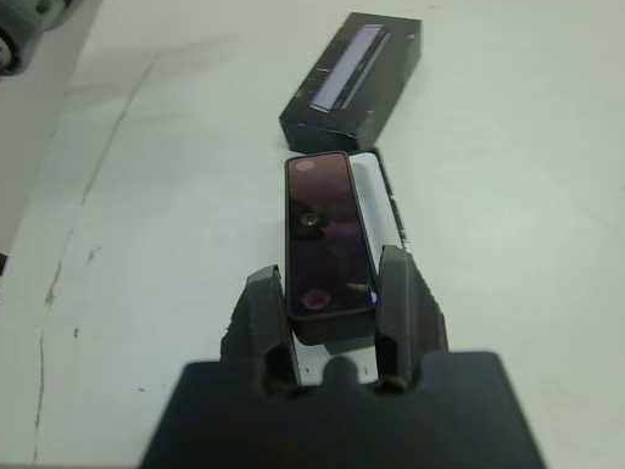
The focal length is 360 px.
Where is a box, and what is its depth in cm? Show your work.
Pixel: (342, 104)
Edge pixels: (316, 63), (394, 106)
Span in the image = sqrt((394 - 316)^2 + (106 - 63)^2) = 89 px
Real span: about 5.8 cm
Distance from the camera = focal length * real span / span in the image = 360 * 5.8 / 89 = 23.5 cm
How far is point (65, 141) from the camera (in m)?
0.287
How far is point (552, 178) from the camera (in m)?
0.208
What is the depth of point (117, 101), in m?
0.302
